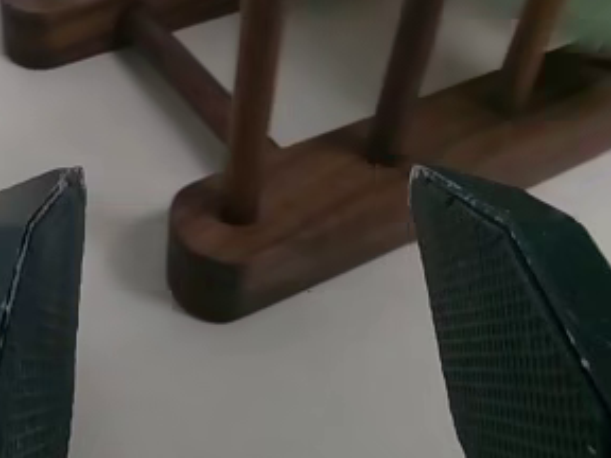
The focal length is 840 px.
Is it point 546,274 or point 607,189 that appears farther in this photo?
point 607,189

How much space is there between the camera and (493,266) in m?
0.085

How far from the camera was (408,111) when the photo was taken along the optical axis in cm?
17.0

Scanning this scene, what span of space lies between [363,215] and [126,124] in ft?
0.231

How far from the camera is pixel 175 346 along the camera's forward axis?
6.62 inches

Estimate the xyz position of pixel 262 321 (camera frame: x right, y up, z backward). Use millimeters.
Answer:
(-9, -19, -175)

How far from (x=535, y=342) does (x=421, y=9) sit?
90 mm

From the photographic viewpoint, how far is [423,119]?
19.0 cm

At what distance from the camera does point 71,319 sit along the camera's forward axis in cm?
9.3

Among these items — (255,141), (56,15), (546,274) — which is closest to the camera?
(546,274)

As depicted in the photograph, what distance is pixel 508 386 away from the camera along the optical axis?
83 millimetres

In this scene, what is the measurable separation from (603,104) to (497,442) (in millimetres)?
140

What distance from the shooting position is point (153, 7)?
0.221 metres

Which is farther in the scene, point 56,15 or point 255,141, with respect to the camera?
point 56,15

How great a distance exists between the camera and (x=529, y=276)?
0.255ft

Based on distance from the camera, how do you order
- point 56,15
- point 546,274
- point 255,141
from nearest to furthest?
1. point 546,274
2. point 255,141
3. point 56,15

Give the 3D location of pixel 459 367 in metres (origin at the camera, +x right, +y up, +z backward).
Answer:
(0.016, -0.015, -0.098)

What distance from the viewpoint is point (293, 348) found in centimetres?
17.2

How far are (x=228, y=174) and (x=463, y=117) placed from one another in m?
0.064

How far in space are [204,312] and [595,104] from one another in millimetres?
105

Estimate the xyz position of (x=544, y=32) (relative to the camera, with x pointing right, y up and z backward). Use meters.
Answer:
(0.049, 0.041, -0.178)

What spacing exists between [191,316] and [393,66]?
0.211 feet
